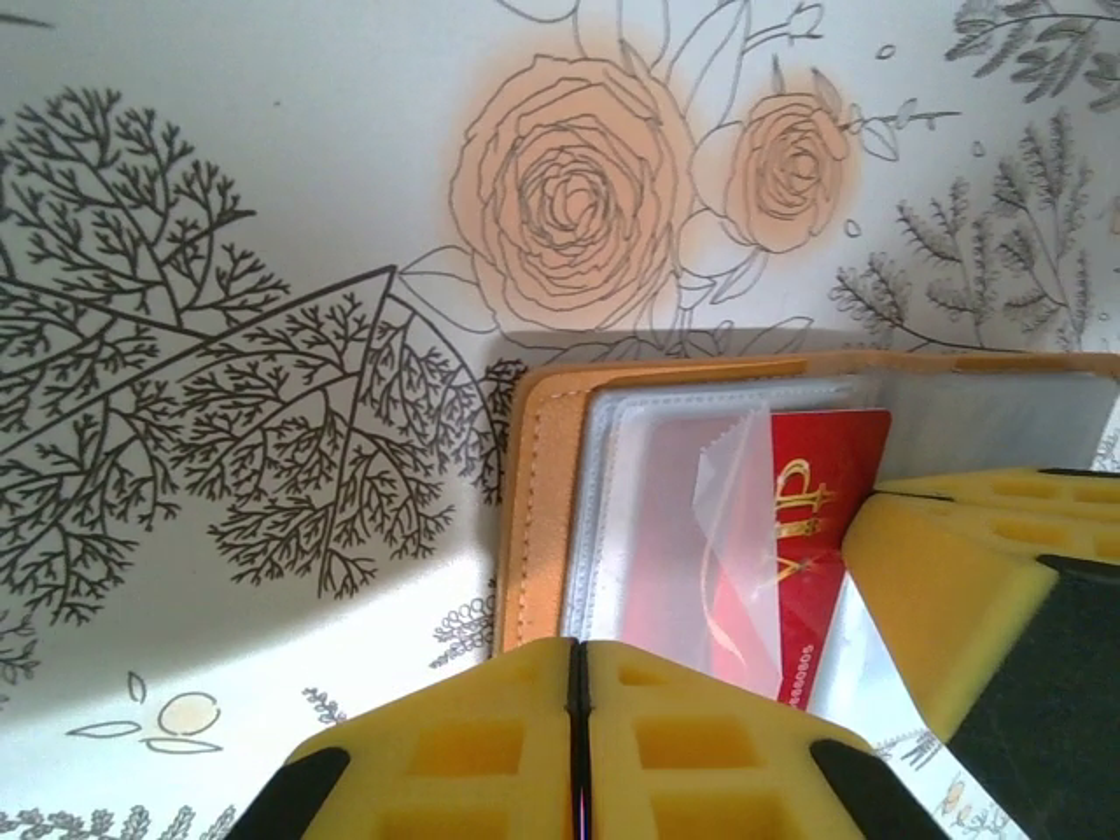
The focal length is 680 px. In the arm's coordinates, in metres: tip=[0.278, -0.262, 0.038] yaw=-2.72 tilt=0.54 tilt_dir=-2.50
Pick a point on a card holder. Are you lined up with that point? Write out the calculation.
Card holder: at (529, 525)
Going straight down, the gripper lands at: (518, 602)
Gap right in the image ≈ 0.003 m
Gap up in the image ≈ 0.013 m
Image right, in the arm's axes = (cos(yaw), sin(yaw)) = (cos(-2.72), sin(-2.72)) = (-0.912, -0.409)
Image up, in the arm's axes = (-sin(yaw), cos(yaw)) = (0.409, -0.912)
Move = gap right · image right + gap up · image up = 0.003 · (-0.912, -0.409) + 0.013 · (0.409, -0.912) = (0.003, -0.013) m
New position = tip + move = (0.278, -0.262) + (0.003, -0.013) = (0.281, -0.275) m
Length of the move = √(0.003² + (-0.013)²) = 0.013 m
Lined up (within 0.02 m)? 0.013 < 0.02, so yes
